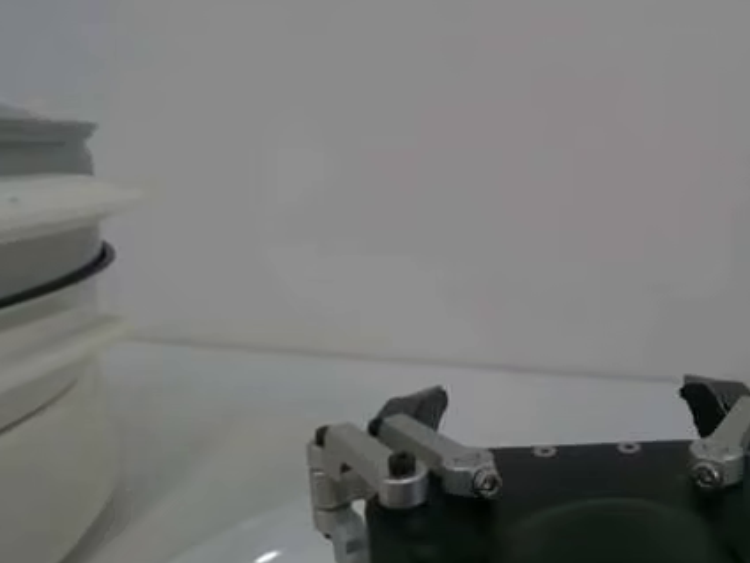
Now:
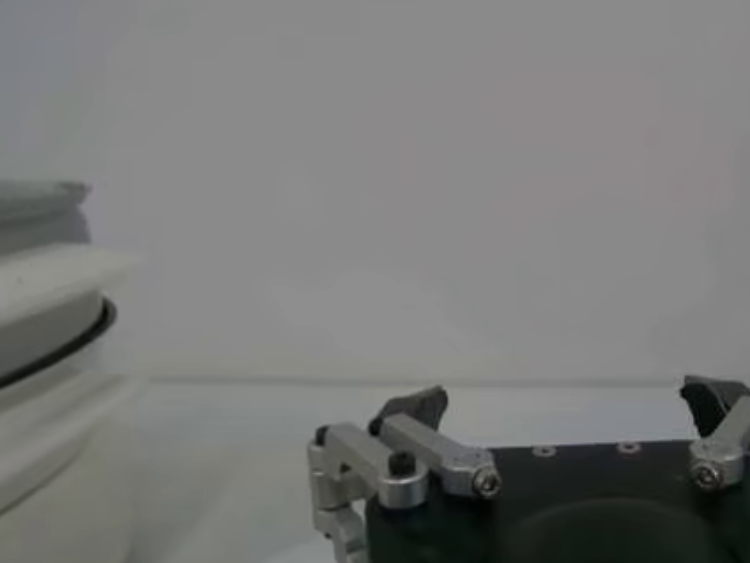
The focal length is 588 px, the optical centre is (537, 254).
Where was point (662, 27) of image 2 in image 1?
[692, 13]
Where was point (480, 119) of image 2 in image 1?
[499, 95]
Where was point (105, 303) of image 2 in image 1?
[104, 246]
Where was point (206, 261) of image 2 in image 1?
[212, 220]
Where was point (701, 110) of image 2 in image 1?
[725, 101]
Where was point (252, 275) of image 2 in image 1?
[257, 238]
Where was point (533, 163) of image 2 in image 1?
[550, 144]
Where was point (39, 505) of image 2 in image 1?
[21, 439]
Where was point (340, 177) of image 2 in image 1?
[353, 144]
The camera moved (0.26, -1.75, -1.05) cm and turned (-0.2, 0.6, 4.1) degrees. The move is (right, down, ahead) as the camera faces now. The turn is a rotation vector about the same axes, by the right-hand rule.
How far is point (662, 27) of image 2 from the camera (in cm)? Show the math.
Same point in image 1: (692, 13)
Lens distortion: small
With the camera's turn undone = (692, 13) rotated by (0.2, -0.6, -4.1) degrees = (668, 1)
Parallax in y = 1 - 27 = -26 px
Pixels from centre = 1 - 254 = -253 px
Depth = (focal length * move down - pixels from centre * move ahead) / parallax = (588 * (-1.75) - (-253) * (-1.05)) / (-26) = (-1029 - 265.65) / (-26) = -1294.65 / (-26) = 49.8 cm
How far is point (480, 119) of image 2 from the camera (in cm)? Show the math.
Same point in image 1: (499, 95)
Lens distortion: small
With the camera's turn undone = (499, 95) rotated by (0.2, -0.6, -4.1) degrees = (481, 96)
Parallax in y = 96 - 119 = -23 px
Pixels from centre = 96 - 254 = -158 px
Depth = (focal length * move down - pixels from centre * move ahead) / parallax = (588 * (-1.75) - (-158) * (-1.05)) / (-23) = (-1029 - 165.9) / (-23) = -1194.9 / (-23) = 52.0 cm
